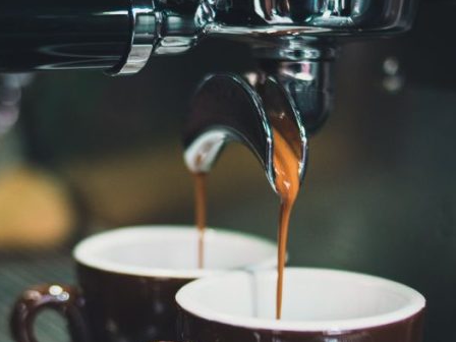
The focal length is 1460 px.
Work out how far the brown ceramic mug @ (124, 296) is from the camera's viewpoint.
A. 0.234 meters
B. 0.432 meters
Answer: B
Point (410, 60) is it farther from camera than the portafilter spout?
A. Yes
B. No
Answer: A
Figure out whether point (160, 211) or point (431, 239) is nearer the camera.
A. point (431, 239)
B. point (160, 211)
Answer: A
Please report the distance between the lens and point (104, 283).
A. 0.259 meters
B. 1.236 meters
C. 0.734 meters
D. 0.436 meters
Answer: D
Measure how far the brown ceramic mug @ (124, 296) and the portafilter spout @ (258, 112) are from each other.
A. 0.075 meters
B. 0.160 meters
C. 0.035 meters
Answer: A
How far is point (160, 211) to point (431, 239)?
A. 0.058 meters
B. 0.178 meters
C. 0.313 meters
D. 0.102 meters
Answer: B
